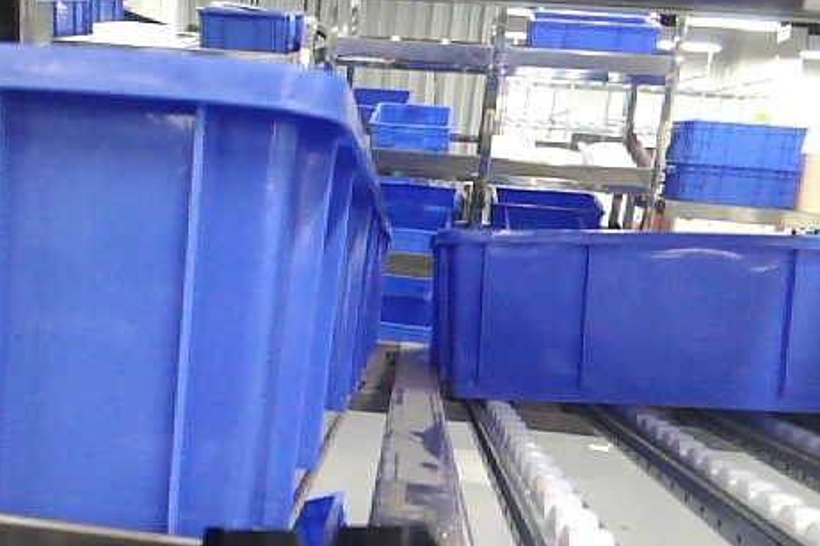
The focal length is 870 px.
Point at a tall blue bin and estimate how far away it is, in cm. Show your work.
Location: (667, 319)
Edges: (656, 405), (660, 234)
Size in pixels = sqrt((660 - 656)**2 + (405 - 234)**2) = 171 px
Real size ~ 16.4 cm
Depth = focal length * real size / size in pixels = 870 * 16.4 / 171 = 83.4 cm
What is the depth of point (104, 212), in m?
0.28
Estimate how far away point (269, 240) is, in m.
0.28
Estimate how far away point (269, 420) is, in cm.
30.0
